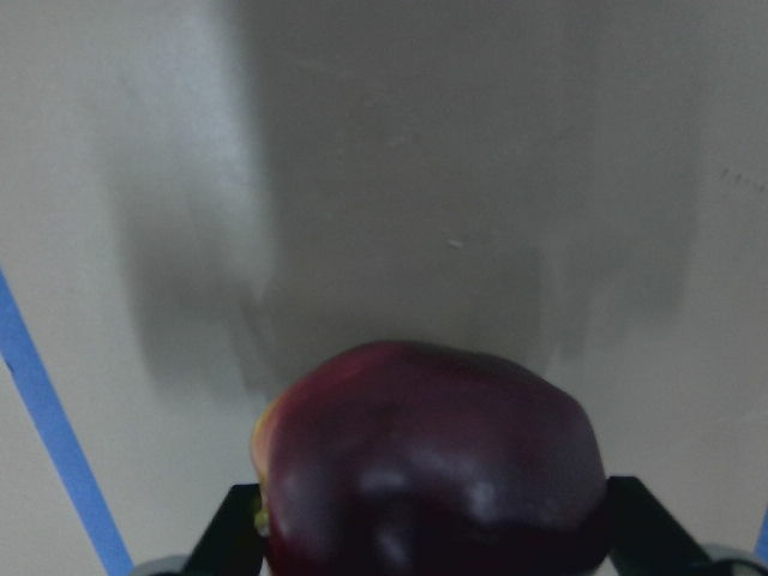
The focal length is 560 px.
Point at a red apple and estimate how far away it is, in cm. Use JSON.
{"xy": [412, 459], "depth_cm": 12.4}
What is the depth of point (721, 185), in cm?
13.7
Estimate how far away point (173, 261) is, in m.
0.132
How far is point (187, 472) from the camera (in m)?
0.161
